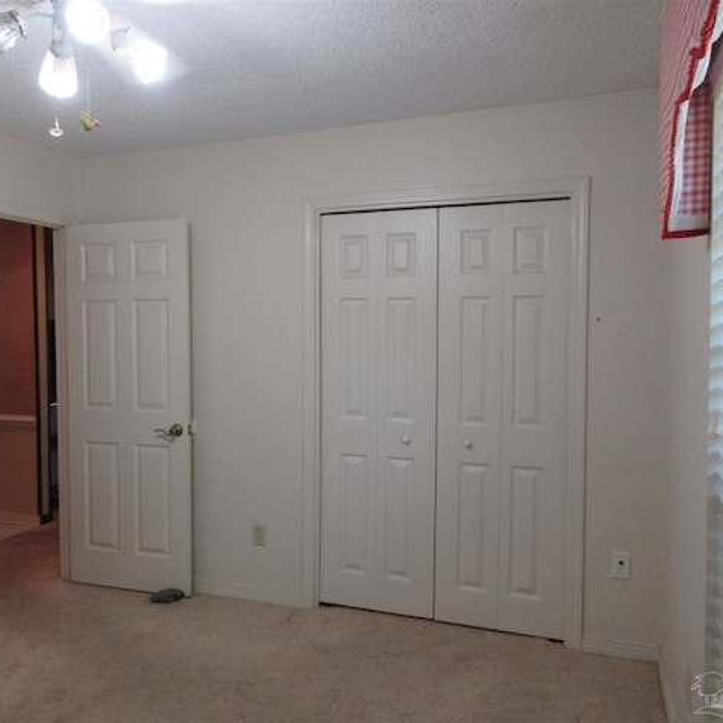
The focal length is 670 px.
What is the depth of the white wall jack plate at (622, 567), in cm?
290.8
